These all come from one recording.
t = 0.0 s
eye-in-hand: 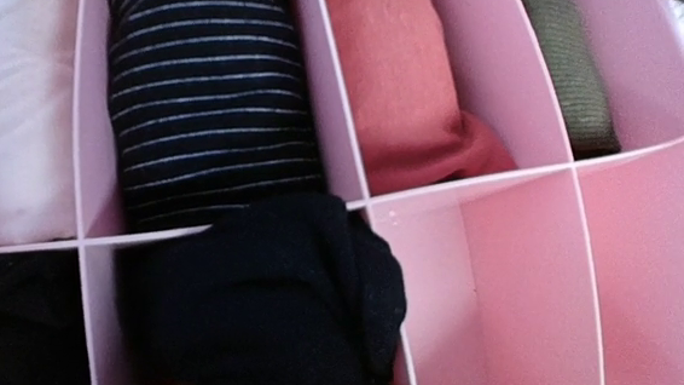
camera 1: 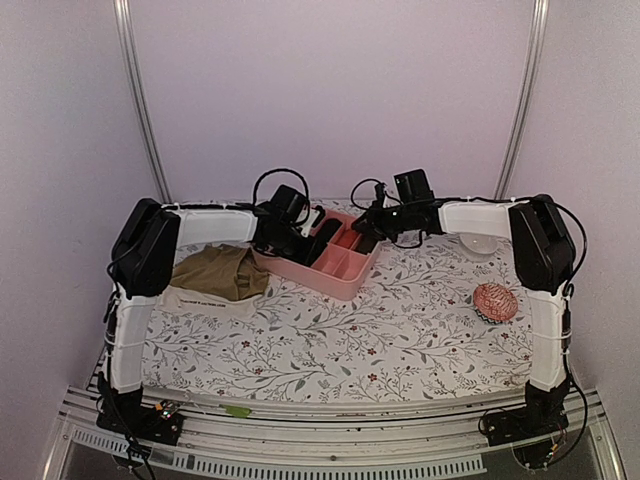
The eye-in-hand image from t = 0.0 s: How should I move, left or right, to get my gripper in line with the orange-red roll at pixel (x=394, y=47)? right
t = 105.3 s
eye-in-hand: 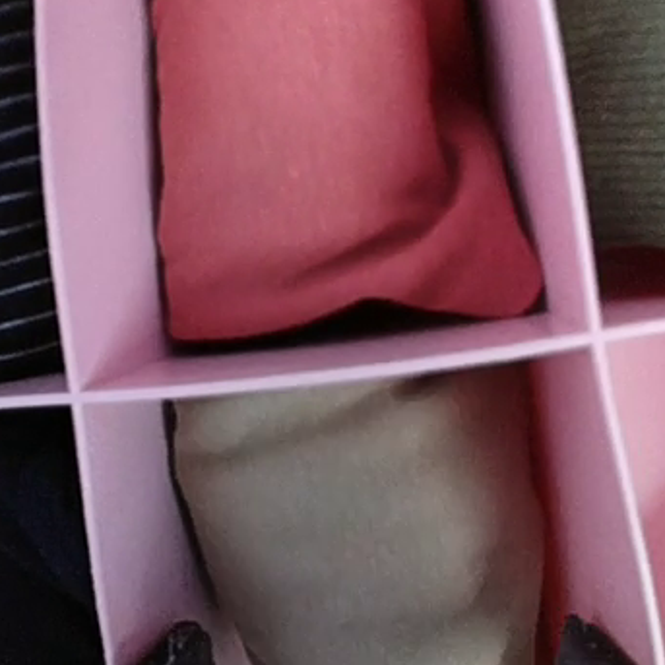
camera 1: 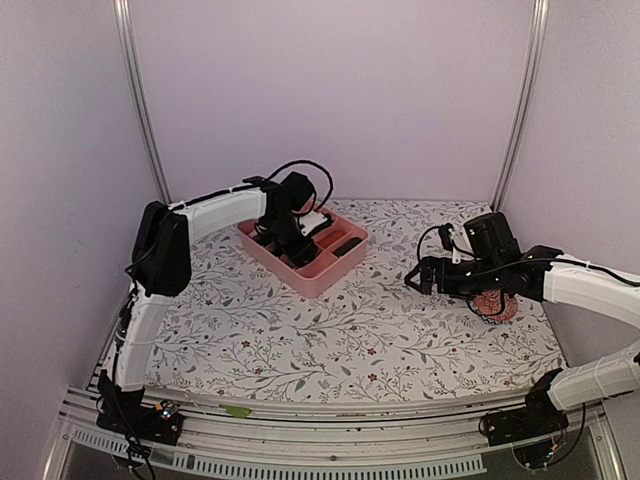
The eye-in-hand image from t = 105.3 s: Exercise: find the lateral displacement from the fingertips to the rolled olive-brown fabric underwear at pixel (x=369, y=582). 0.1 in left
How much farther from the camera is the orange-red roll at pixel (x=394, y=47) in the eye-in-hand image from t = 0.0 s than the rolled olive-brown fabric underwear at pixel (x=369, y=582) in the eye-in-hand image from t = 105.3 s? 0.9 in
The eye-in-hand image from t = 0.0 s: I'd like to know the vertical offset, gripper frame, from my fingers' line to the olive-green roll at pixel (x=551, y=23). 3.3 in up
